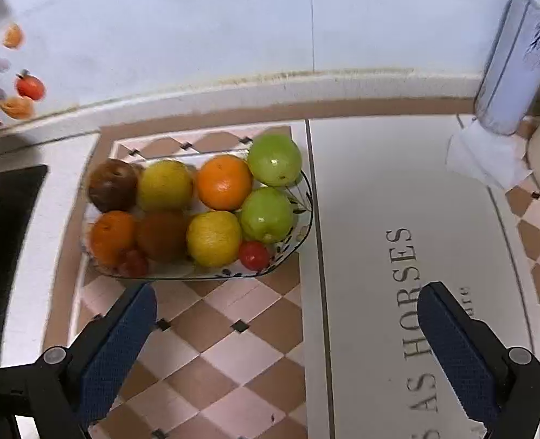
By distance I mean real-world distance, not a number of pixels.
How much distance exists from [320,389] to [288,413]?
3.8 cm

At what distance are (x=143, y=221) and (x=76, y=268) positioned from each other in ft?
0.457

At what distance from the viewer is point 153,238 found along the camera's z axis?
12.51 inches

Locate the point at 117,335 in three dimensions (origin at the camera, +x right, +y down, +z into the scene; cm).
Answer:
(-4.6, 3.5, 8.9)

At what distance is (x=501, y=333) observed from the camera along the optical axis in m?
0.277

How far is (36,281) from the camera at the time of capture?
14.52 inches

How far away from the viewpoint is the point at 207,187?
0.346 m

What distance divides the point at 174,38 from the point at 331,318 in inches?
14.84

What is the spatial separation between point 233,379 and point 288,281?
0.115m

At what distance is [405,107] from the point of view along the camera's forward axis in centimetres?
43.6

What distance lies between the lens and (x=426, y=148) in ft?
1.310

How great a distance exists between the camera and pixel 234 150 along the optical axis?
0.426 m

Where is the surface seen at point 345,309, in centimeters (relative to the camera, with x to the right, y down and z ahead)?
(7.4, 9.0, 31.8)

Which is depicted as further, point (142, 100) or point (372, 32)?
point (142, 100)

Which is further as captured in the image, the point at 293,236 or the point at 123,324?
the point at 293,236

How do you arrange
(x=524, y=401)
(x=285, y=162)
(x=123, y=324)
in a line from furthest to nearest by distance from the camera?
(x=285, y=162) > (x=123, y=324) > (x=524, y=401)

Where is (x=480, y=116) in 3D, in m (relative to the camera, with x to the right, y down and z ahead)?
(0.307, -0.145, 0.402)

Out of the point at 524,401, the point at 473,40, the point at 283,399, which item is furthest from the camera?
the point at 473,40

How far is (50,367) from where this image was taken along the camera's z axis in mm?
67

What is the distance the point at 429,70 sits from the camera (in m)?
0.411

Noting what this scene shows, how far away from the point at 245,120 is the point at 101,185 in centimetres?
21.8

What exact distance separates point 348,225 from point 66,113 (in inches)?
18.56

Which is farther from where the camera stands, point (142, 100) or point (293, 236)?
point (142, 100)
